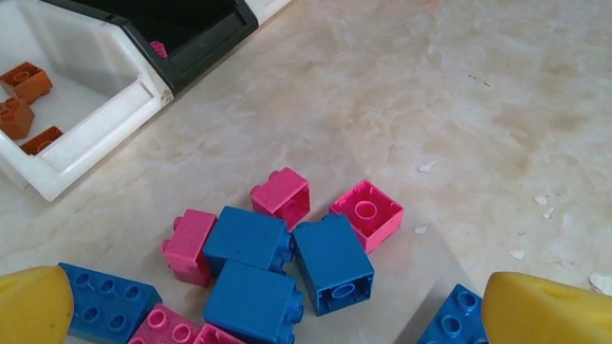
In the wrist camera image, does the pink brick near <374, 215> need to be moved right or left to be at the blue brick near <254, 303>?
Left.
Picture-wise, does getting the blue brick near <254, 303> to the pink brick near <374, 215> require moving it down or up?
Up.
Can you confirm whether the blue brick near <254, 303> is narrower than 0.02 meters? (yes/no)
No.
